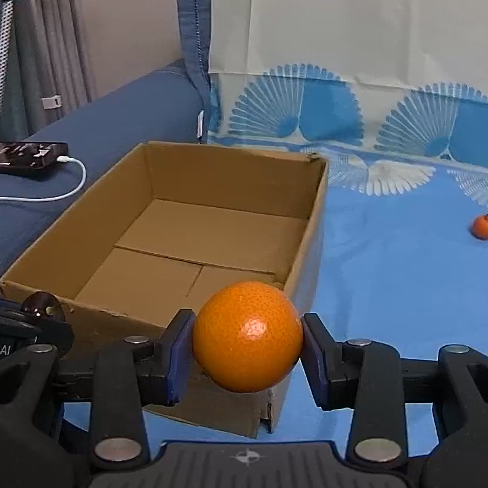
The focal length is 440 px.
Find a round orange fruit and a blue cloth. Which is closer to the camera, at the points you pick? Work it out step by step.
Round orange fruit: pixel (248, 330), depth ≈ 12.1 cm
Blue cloth: pixel (159, 106), depth ≈ 78.4 cm
Compare the depths: 12.1 < 78.4
Answer: round orange fruit
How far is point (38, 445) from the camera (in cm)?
5.5
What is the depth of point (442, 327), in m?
0.485
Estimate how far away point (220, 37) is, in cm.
85.6
